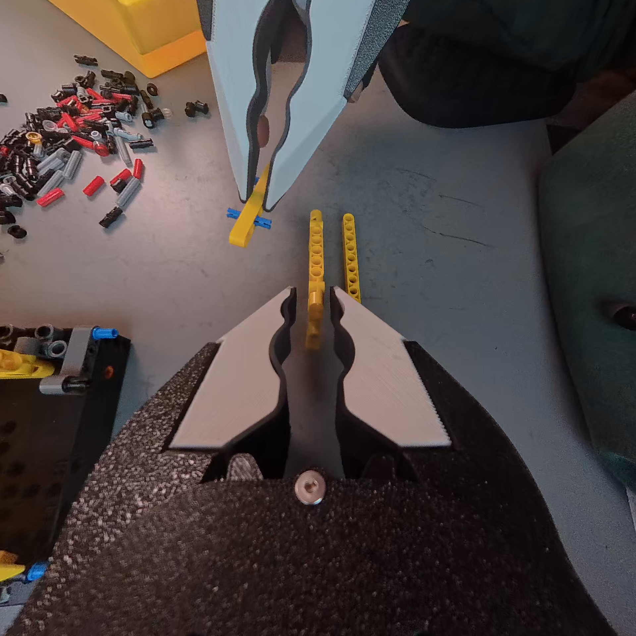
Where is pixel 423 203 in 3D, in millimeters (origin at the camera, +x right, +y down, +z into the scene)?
(83, -90, 210)

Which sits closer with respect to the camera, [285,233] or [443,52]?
[285,233]

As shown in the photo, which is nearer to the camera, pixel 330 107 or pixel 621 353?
pixel 330 107

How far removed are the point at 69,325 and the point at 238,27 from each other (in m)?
0.17

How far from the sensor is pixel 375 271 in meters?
0.18

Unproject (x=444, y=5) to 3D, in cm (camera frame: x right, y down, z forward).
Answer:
(9.1, -22.7, 19.3)

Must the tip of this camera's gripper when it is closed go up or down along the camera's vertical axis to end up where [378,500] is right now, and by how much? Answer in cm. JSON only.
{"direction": "down", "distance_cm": 4.9}

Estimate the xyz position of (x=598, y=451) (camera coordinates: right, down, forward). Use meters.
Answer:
(0.155, 0.074, 0.147)

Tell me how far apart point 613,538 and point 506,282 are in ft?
0.50

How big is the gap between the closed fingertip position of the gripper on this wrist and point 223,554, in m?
0.12

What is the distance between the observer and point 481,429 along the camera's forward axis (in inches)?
2.66

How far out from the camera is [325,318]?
170 mm

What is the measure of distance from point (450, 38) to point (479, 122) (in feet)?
0.29

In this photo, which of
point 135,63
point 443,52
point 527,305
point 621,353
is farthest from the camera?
point 443,52

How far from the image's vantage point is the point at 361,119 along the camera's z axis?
0.23 m

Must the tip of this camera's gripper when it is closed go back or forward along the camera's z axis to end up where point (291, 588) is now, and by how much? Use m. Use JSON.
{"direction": "back", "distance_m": 0.112}

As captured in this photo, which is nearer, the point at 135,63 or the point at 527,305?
the point at 527,305

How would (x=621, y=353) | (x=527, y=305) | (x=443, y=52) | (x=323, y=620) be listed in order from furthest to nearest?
(x=443, y=52)
(x=527, y=305)
(x=621, y=353)
(x=323, y=620)

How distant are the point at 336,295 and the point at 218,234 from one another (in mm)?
108

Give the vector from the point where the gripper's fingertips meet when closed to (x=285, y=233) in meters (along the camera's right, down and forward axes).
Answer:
(-0.023, -0.046, 0.036)

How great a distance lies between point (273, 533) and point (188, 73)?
13.02 inches

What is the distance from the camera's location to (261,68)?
124mm

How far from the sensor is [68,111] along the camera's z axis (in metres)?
0.20

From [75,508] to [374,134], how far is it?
0.28m

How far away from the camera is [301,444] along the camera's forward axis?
14.5 centimetres

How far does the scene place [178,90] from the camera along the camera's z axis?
0.738 feet

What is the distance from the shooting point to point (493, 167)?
23.0 centimetres
